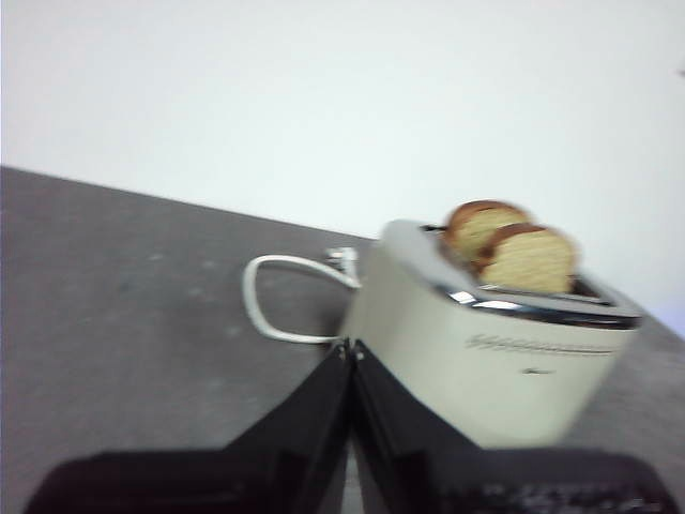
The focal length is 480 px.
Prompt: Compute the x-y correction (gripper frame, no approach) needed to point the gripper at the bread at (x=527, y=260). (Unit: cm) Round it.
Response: Right by 15 cm and down by 8 cm

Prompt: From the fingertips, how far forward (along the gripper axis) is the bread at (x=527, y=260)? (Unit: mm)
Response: 279 mm

